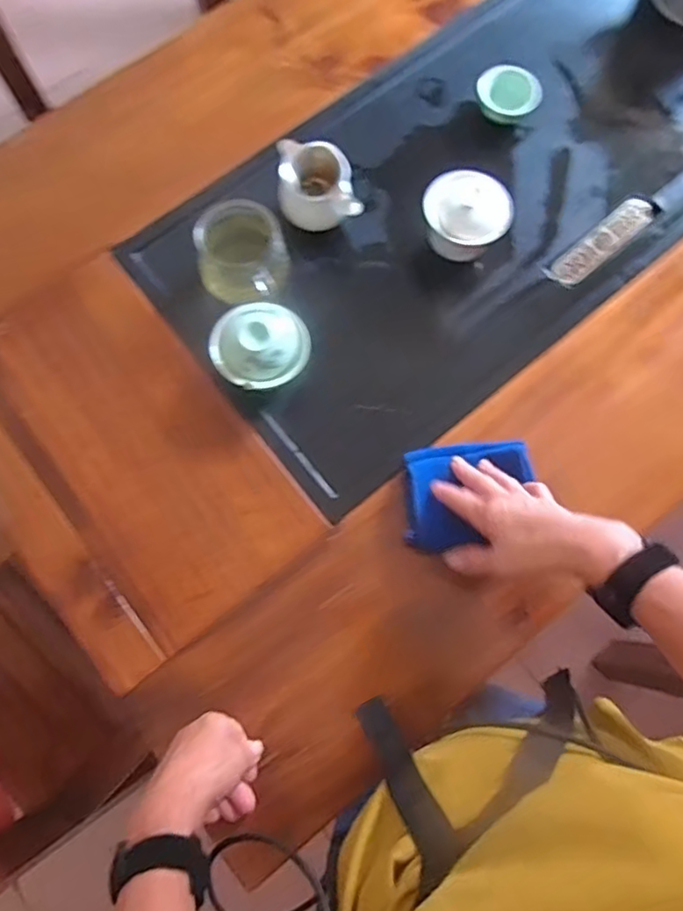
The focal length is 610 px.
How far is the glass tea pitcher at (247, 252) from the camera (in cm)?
63.0
